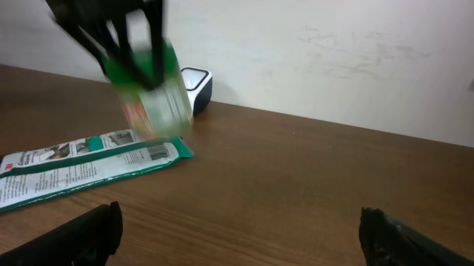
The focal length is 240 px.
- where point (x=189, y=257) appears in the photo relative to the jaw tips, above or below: below
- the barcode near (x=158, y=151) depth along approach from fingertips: 27.7 centimetres
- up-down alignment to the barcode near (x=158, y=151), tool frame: down 12.3 centimetres
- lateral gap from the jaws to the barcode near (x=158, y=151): left 12.8 centimetres
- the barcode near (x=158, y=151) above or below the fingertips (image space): above
